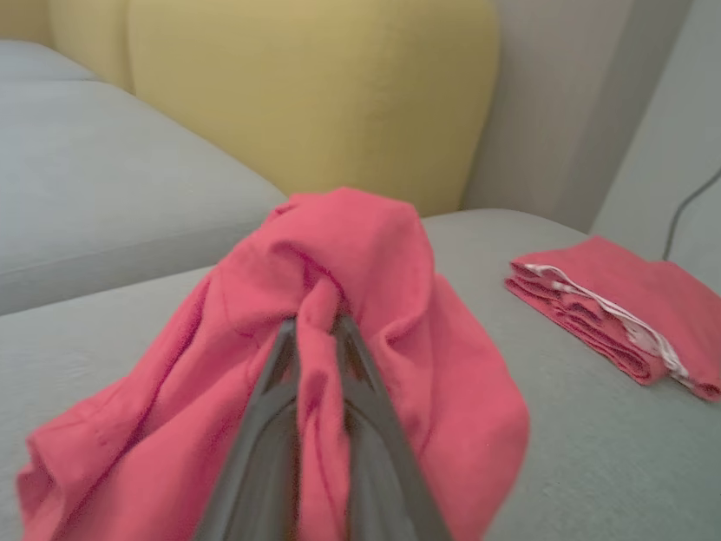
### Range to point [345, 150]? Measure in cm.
66.6

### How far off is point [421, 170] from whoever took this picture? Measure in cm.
73.0

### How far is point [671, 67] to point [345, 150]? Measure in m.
0.632

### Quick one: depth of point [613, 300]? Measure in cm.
41.4

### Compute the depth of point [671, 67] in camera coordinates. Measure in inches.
32.2

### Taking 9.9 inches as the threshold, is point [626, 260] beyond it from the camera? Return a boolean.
True

